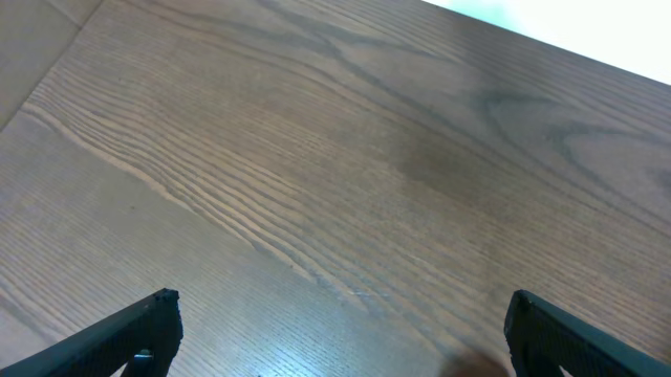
Q: Is the surface at (212, 149) nearer the camera than the surface at (375, 354), or is it the reverse?
A: surface at (375, 354)
Q: From where this photo was taken, how far away is the surface at (306, 196)? Give it in centimeters. Leave out the unit.
A: 37.0
Q: Depth to the surface at (648, 212), please. Give it in centimeters. Leave out the unit.
A: 32.6
